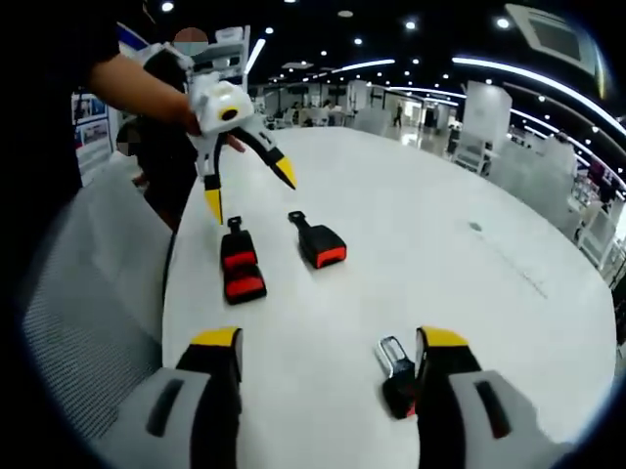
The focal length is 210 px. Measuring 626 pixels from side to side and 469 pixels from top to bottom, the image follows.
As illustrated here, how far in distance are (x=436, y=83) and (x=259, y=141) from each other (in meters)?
6.755

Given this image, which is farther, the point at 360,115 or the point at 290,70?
the point at 290,70

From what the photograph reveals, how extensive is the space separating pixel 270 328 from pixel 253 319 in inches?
0.91

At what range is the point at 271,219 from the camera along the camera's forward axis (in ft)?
1.252

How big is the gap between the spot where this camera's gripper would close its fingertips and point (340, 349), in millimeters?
82

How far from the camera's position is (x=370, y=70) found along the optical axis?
15.207 feet

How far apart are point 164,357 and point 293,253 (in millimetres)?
232

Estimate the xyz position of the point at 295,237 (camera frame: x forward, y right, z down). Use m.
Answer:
(0.336, -0.039, -0.003)

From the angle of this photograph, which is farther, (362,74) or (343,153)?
(362,74)

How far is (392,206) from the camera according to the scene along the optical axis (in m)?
0.435

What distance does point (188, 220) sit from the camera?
1.253 ft

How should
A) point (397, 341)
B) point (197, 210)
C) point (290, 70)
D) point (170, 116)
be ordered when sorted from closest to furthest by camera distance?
point (397, 341) < point (170, 116) < point (197, 210) < point (290, 70)

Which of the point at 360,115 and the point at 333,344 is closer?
the point at 333,344

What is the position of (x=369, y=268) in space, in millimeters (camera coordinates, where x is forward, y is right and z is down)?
(283, 69, 40)

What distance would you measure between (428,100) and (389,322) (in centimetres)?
681.4

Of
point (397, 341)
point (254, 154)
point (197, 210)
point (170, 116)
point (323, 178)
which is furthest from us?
point (254, 154)

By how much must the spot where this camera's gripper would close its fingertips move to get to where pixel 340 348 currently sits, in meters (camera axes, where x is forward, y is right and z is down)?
(0.064, 0.017, 0.049)

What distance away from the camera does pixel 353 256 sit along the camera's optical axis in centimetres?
30.3

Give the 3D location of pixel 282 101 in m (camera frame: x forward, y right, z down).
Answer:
(5.170, -1.149, -4.216)

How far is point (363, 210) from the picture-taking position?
414 mm

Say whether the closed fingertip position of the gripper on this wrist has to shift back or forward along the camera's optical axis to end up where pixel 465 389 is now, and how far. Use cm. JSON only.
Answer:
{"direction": "back", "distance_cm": 8.1}

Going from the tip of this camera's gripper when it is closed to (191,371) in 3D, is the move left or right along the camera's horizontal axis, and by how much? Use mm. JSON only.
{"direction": "left", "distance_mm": 56}

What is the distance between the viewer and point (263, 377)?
0.526ft

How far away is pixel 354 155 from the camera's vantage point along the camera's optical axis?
0.780m

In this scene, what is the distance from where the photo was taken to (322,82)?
5112mm

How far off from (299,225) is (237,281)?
0.547ft

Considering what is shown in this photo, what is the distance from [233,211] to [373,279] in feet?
1.018
